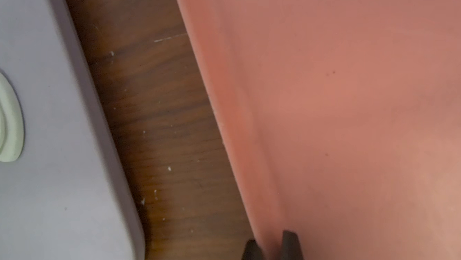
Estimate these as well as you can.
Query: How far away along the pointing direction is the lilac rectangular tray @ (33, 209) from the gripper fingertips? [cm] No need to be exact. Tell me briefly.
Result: Around 5 cm to go.
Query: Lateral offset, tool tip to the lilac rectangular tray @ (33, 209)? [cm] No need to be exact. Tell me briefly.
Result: 16 cm to the left or so.
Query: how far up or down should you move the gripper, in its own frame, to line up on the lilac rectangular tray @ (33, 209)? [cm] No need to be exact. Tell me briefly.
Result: Move the gripper 5 cm down.
